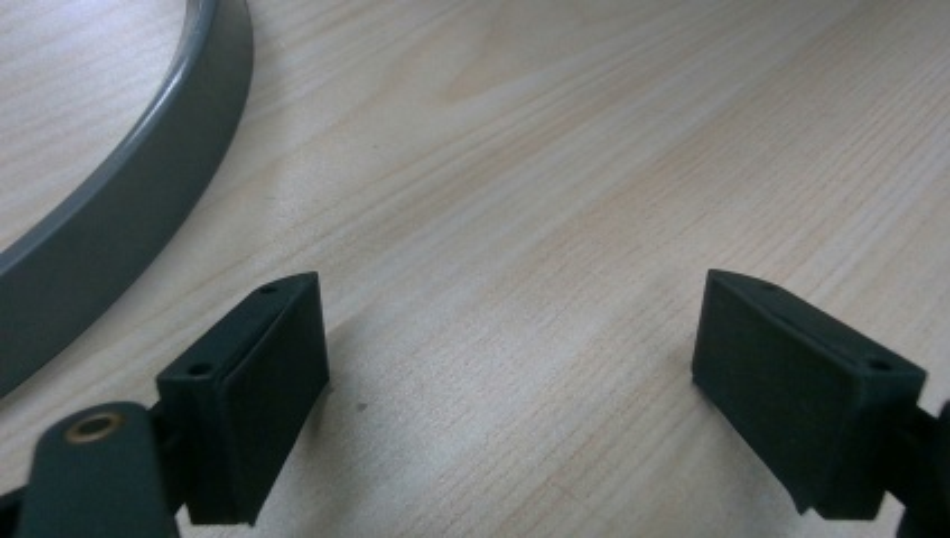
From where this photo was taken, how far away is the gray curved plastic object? The camera is 9.9 centimeters from the gray curved plastic object.
